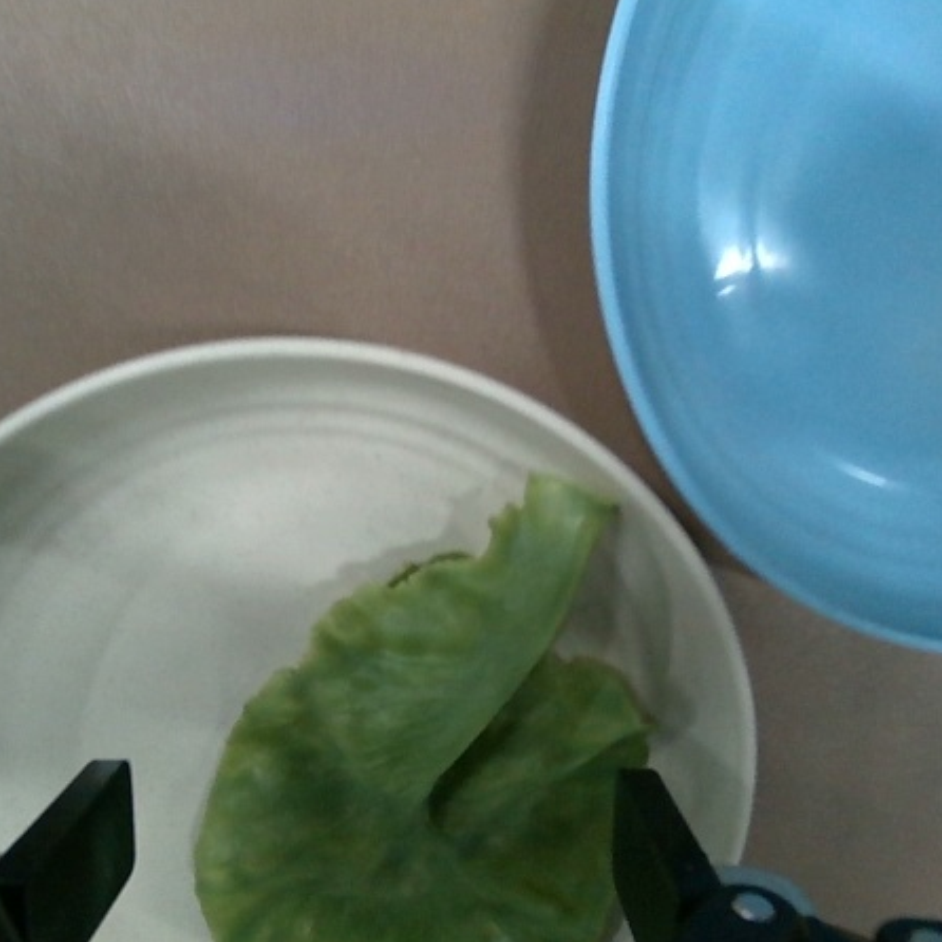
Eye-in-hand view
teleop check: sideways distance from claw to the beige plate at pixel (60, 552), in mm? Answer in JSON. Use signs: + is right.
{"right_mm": -68}

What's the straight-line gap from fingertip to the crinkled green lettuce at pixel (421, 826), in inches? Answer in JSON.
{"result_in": 1}

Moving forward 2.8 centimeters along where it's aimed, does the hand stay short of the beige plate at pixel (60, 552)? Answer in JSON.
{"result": false}

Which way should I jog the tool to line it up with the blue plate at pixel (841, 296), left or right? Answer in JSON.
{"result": "right"}

